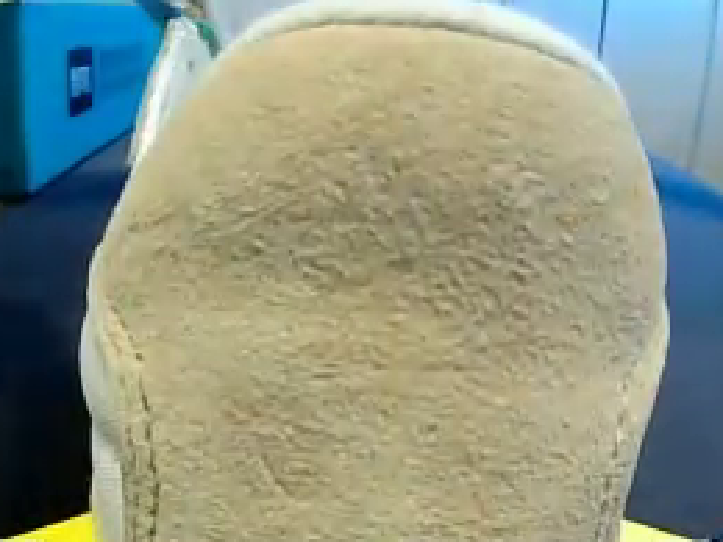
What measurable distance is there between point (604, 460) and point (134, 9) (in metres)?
0.622

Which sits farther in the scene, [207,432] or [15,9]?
[15,9]

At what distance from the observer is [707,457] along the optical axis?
0.573 feet

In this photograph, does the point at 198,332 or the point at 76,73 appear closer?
the point at 198,332

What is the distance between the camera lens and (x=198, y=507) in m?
0.059

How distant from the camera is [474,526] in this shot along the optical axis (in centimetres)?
6.0

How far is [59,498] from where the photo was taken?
0.457ft

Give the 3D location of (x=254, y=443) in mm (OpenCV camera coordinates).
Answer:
(-11, 18, 59)

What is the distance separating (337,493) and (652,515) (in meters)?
0.137

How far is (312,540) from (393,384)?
0.019 m

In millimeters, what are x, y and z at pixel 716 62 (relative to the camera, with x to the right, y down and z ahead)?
(1427, -847, 1953)

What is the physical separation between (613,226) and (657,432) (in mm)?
163

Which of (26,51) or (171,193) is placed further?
(26,51)

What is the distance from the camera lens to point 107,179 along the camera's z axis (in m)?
0.420

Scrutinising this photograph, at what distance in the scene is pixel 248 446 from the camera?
5.9 centimetres

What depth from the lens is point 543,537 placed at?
0.062 metres

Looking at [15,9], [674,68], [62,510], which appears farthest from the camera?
[674,68]

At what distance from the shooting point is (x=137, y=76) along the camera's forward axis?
58.0 centimetres

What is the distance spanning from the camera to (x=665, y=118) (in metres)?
2.002

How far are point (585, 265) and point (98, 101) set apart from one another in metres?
0.517

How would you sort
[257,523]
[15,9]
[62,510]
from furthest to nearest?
[15,9] → [62,510] → [257,523]

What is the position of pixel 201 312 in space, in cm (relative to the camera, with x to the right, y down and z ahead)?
(-1.7, 0.4, 6.0)

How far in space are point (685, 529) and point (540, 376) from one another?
0.131 m
